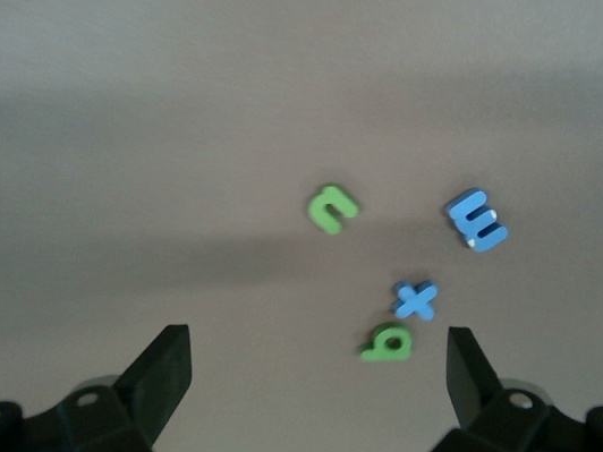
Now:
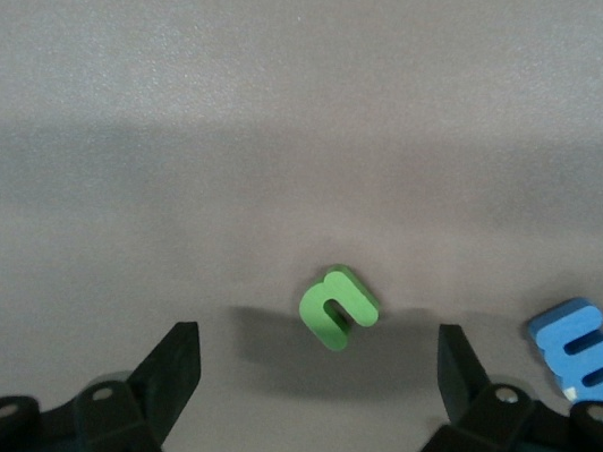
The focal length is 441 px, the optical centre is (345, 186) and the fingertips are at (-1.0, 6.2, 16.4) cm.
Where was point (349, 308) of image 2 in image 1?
[340, 207]
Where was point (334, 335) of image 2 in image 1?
[331, 225]
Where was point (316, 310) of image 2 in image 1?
[318, 211]
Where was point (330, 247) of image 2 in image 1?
[324, 172]
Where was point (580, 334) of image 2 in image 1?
[475, 208]
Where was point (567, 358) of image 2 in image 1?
[468, 223]
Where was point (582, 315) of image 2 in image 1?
[475, 197]
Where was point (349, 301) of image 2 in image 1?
[340, 203]
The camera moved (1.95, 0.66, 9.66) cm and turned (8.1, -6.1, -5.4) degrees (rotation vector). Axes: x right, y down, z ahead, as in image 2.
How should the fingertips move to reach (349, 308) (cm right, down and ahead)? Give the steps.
In image 1: (340, 207)
Lens distortion: small
With the camera's turn undone = (340, 207) rotated by (-8.1, 6.1, 5.4) degrees = (382, 272)
Disparity in y = 272 - 308 = -36 px
Pixels from centre = 272 - 186 = 86 px
Depth = (focal length * move down - pixels from centre * move ahead) / disparity = (441 * 0.66 - 86 * 9.66) / (-36) = (291.06 - 830.76) / (-36) = -539.7 / (-36) = 15.0 cm
Right of the camera = (x - centre x) * depth / focal length = (349 - 345) * 15.0 / 441 = 0.1 cm
Down from the camera = (y - centre y) * depth / focal length = (308 - 186) * 15.0 / 441 = 4.1 cm
Offset = (right, down, depth) - fingertips = (0.1, 4.1, 15.0) - (-1.0, 6.2, 16.4) = (1.1, -2.1, -1.4) cm
If I closed now, would that point be between the fingertips? no
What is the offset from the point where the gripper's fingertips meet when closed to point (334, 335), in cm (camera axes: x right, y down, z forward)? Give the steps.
In image 1: (331, 225)
Lens distortion: small
With the camera's turn undone = (331, 225) rotated by (-8.1, 6.1, 5.4) degrees = (372, 290)
Disparity in y = 290 - 335 = -45 px
Pixels from centre = 290 - 186 = 104 px
Depth = (focal length * move down - pixels from centre * move ahead) / disparity = (441 * 0.66 - 104 * 9.66) / (-45) = (291.06 - 1004.64) / (-45) = -713.58 / (-45) = 15.9 cm
Right of the camera = (x - centre x) * depth / focal length = (334 - 345) * 15.9 / 441 = -0.4 cm
Down from the camera = (y - centre y) * depth / focal length = (335 - 186) * 15.9 / 441 = 5.4 cm
Offset = (right, down, depth) - fingertips = (-0.4, 5.4, 15.9) - (-1.0, 6.2, 16.4) = (0.6, -0.8, -0.5) cm
If I closed now, would that point be between the fingertips? yes
